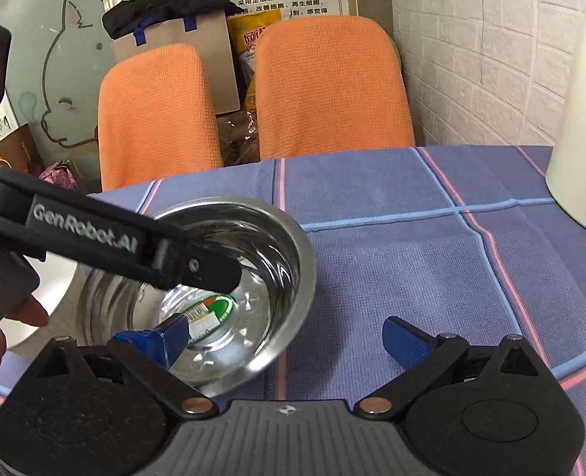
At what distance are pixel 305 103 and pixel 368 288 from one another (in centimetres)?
62.1

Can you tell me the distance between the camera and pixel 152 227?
0.312ft

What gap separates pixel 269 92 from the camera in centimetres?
68.3

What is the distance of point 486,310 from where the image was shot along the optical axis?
166 mm

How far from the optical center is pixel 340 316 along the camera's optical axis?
7.20 inches

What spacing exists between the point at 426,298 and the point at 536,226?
14.6 cm

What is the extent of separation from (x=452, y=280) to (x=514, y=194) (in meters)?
0.148

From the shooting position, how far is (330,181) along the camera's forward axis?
293mm

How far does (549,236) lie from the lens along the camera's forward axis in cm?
19.9

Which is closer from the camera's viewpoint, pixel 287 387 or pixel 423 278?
pixel 287 387

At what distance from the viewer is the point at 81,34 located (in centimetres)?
88.6

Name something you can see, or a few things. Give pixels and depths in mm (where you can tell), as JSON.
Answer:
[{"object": "green sticker", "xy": [212, 317], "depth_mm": 190}, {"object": "white plate", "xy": [50, 303]}]

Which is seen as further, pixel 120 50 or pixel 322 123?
pixel 120 50

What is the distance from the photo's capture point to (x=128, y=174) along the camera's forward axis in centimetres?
76.1

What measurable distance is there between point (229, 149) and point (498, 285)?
2.901 feet

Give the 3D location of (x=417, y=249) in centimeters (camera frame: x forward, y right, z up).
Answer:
(21.4, 9.3, -0.9)

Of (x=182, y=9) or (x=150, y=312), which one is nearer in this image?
(x=150, y=312)

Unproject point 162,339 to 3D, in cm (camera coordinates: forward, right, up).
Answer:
(10.5, -5.0, -3.9)
